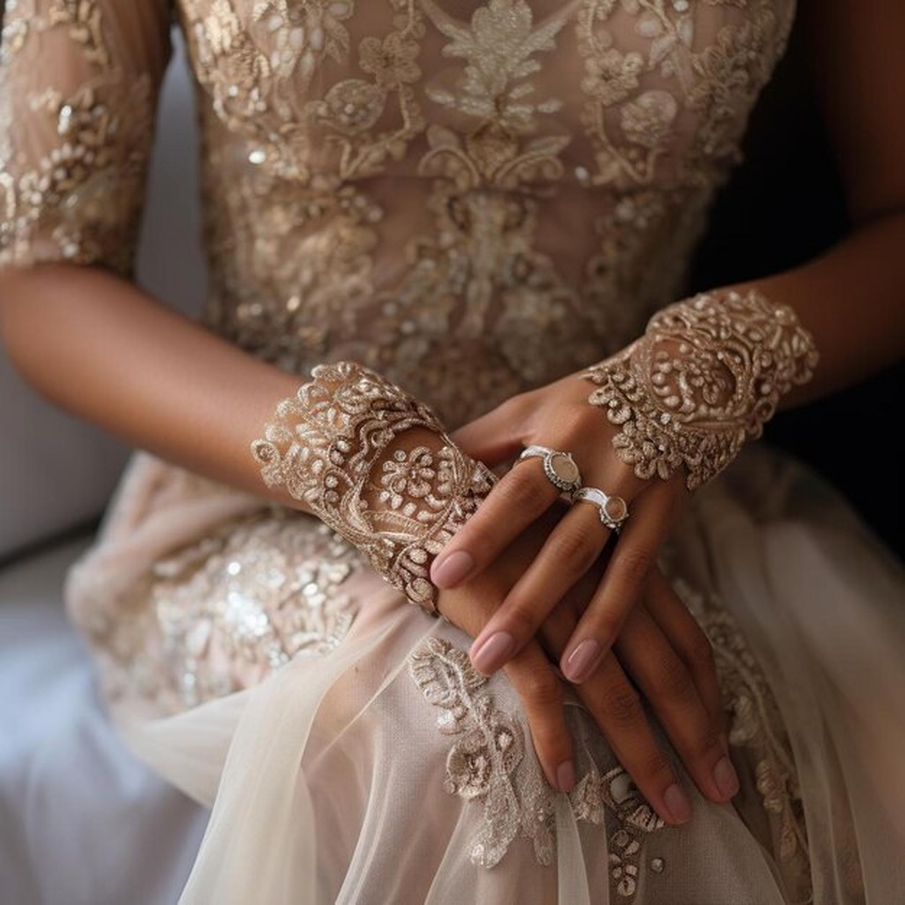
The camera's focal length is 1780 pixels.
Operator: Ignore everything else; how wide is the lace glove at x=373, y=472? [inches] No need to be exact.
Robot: ~3 inches.
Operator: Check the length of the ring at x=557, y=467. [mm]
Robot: ~25 millimeters.
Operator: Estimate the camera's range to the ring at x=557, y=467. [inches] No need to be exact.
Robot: ~27 inches.
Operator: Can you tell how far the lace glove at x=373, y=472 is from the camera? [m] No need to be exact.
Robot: ~0.70 meters.
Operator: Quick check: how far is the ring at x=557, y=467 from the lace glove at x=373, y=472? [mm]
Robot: ~73 millimeters.
